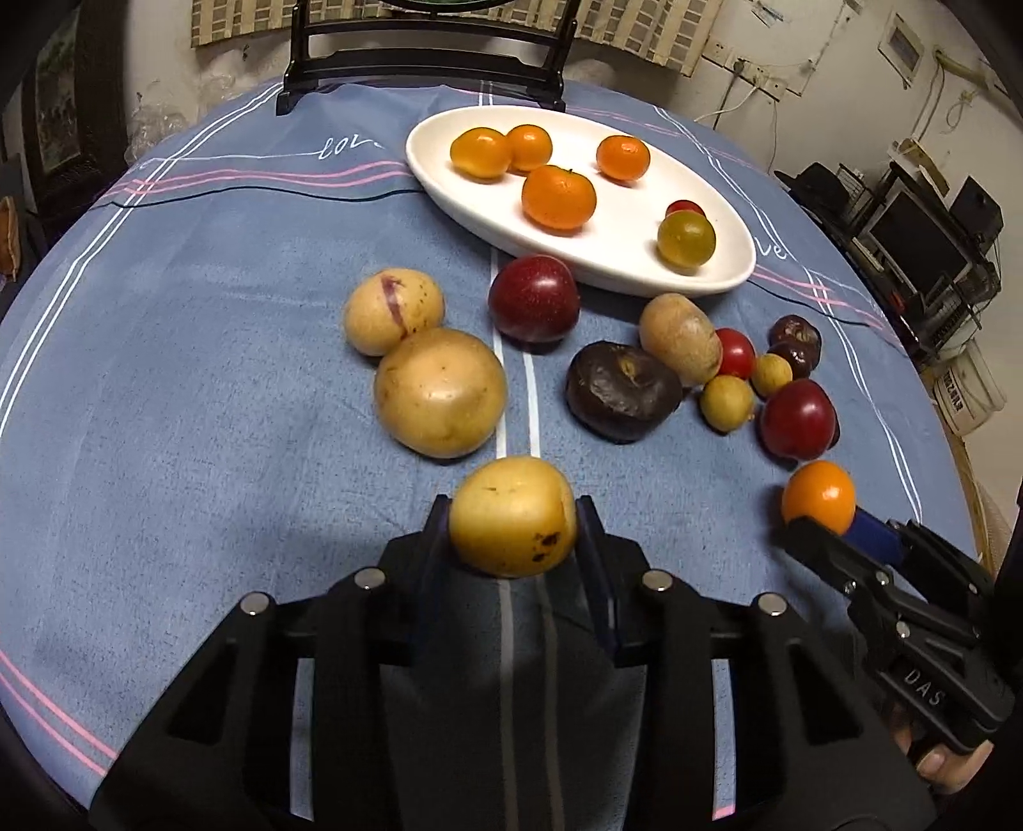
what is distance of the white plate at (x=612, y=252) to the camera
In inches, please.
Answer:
8.7 inches.
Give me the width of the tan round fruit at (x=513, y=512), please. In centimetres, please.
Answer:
3.4 centimetres.
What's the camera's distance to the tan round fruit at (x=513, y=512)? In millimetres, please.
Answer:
95 millimetres.
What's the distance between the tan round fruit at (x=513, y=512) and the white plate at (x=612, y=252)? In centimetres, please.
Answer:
18.3 centimetres.
